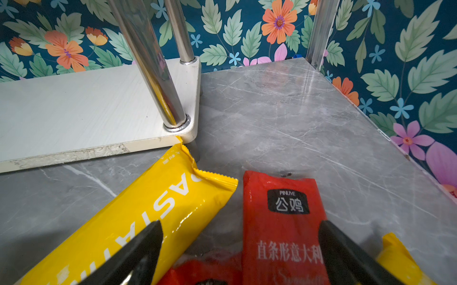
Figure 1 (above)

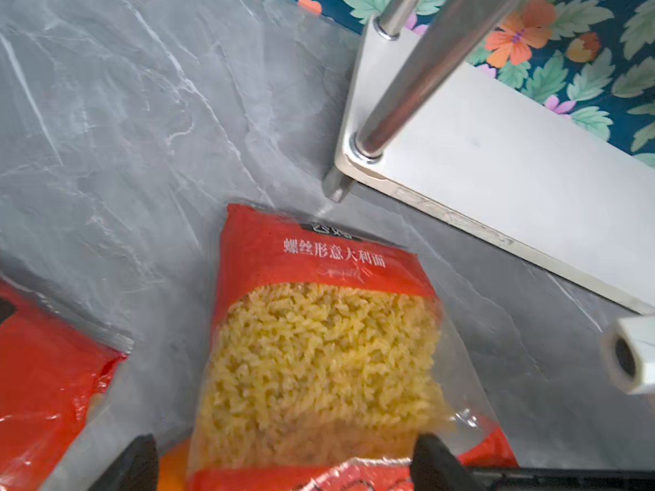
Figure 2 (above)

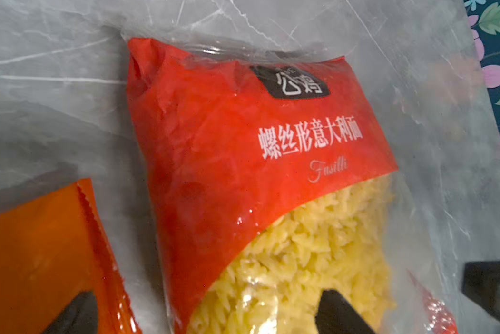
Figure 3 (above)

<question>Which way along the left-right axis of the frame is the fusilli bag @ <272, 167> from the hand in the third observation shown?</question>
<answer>Right.</answer>
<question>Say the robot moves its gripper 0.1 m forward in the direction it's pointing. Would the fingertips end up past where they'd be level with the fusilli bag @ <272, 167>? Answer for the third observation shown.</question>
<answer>Yes.</answer>
